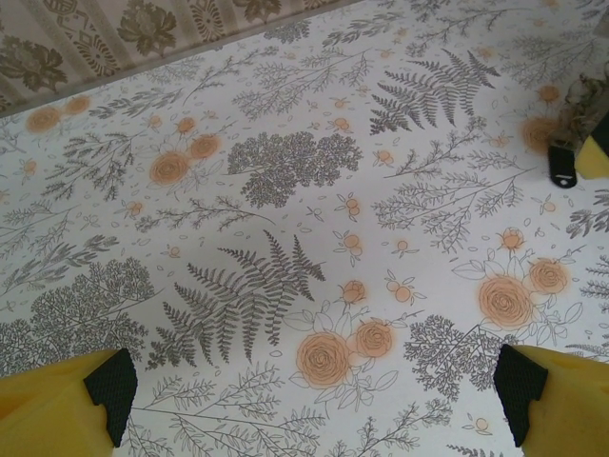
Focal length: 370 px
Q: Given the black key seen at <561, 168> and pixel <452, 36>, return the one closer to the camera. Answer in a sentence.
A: Of the black key seen at <561, 168> and pixel <452, 36>, the shallower in depth is the black key seen at <561, 168>.
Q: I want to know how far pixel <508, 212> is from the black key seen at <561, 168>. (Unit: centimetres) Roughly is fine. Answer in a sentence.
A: Taking depth into account, pixel <508, 212> and the black key seen at <561, 168> are 6 centimetres apart.
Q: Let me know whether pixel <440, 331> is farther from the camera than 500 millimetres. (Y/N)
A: N
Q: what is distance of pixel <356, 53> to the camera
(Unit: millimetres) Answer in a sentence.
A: Relative to the camera, pixel <356, 53> sits at a depth of 421 millimetres.
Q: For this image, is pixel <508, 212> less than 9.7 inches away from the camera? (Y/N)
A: N
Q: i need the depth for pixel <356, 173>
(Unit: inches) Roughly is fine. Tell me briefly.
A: The z-distance from the camera to pixel <356, 173> is 14 inches.
